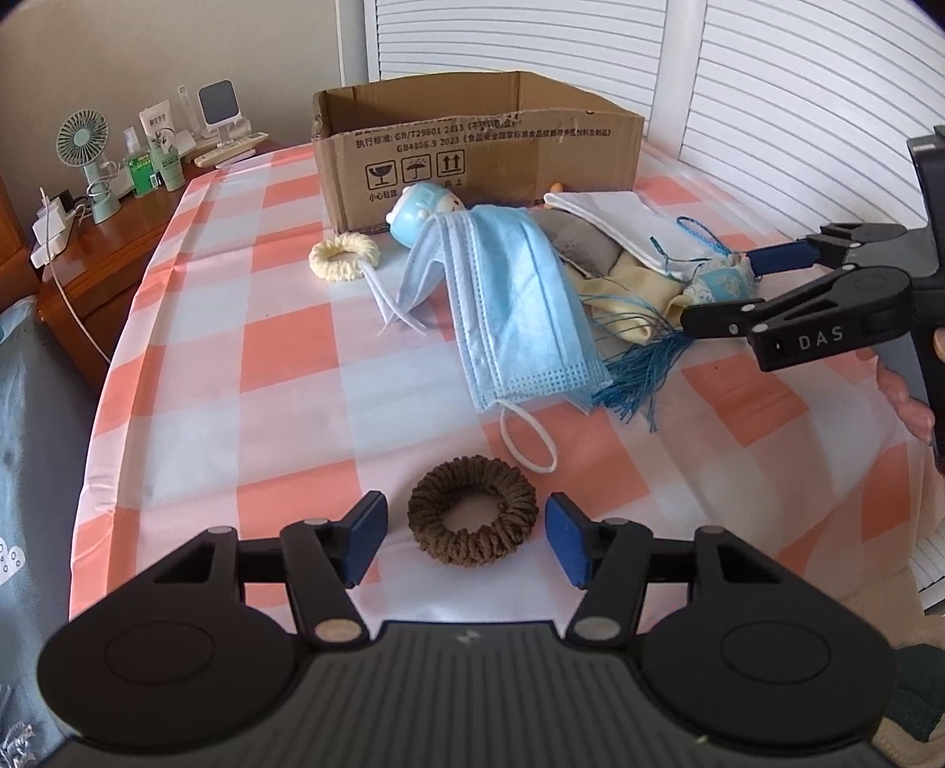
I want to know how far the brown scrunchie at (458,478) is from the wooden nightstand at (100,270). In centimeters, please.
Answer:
58.8 cm
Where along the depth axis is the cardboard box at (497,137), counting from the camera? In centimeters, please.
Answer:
26.6 cm
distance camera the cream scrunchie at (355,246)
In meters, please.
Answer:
0.269 m
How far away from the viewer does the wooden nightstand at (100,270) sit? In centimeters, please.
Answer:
41.7 cm
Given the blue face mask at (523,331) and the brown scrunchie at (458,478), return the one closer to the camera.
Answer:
The brown scrunchie
